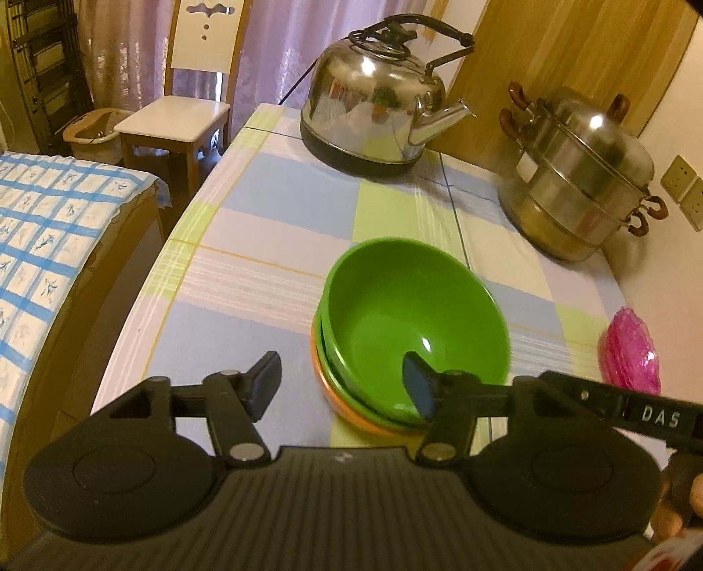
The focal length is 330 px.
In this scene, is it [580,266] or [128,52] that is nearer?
[580,266]

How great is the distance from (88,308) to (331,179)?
0.67 m

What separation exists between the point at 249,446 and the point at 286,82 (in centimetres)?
161.5

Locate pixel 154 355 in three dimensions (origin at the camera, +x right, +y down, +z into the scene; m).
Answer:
(-0.179, 0.073, 0.268)

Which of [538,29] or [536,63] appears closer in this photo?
[538,29]

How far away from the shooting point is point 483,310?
0.25m

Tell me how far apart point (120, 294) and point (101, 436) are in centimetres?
96.2

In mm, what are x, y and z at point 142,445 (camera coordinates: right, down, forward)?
(-44, 36, 54)

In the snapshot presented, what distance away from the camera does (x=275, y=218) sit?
0.42 m

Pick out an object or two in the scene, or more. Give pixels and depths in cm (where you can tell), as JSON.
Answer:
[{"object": "orange dish", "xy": [345, 410]}, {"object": "pink dish", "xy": [631, 351]}, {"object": "green bowl", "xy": [412, 326], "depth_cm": 28.0}, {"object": "kettle", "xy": [373, 119], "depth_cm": 45.8}]

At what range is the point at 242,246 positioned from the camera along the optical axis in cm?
37.6

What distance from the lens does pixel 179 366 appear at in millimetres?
271

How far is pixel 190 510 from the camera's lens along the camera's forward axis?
0.133 ft

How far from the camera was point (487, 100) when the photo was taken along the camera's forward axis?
0.57 metres

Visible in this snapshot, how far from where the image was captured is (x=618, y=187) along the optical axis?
38.8cm

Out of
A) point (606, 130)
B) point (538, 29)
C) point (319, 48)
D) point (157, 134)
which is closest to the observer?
point (606, 130)

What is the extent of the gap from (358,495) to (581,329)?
57.3cm

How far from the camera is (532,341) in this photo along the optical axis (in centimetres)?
40.6
